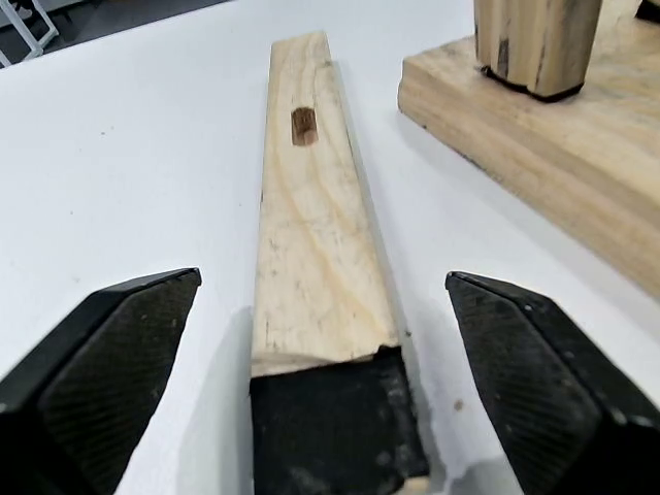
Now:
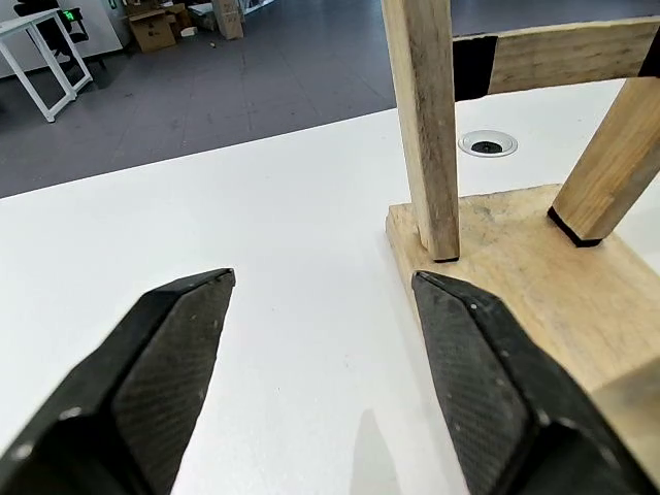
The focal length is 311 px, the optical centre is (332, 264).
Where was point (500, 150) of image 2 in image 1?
out of view
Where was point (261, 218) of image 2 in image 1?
[219, 64]
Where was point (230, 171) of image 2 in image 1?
[184, 32]
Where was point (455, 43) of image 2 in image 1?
out of view
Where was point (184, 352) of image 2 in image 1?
on the gripper
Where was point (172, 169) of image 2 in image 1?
[118, 40]
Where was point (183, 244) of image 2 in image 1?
[124, 97]
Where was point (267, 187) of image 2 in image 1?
[228, 38]
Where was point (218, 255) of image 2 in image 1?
[165, 100]
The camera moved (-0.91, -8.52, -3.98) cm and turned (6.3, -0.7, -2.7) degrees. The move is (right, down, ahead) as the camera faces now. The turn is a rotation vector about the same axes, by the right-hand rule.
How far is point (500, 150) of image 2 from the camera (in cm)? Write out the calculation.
Match in image 1: out of view, so can't triangulate
Depth by eye ≈ 32.0 cm
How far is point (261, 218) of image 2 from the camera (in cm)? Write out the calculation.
Match in image 1: (219, 64)
Lens distortion: small
With the camera's turn undone = (219, 64) rotated by (-6.3, 0.7, 2.7) degrees = (238, 105)
Shift in y = 105 - 218 = -113 px
Pixels from centre = 105 - 264 = -159 px
Depth = (focal length * move down - pixels from centre * move ahead) / shift = (311 * (-8.52) - (-159) * (-3.98)) / (-113) = (-2649.72 - 632.82) / (-113) = -3282.54 / (-113) = 29.0 cm
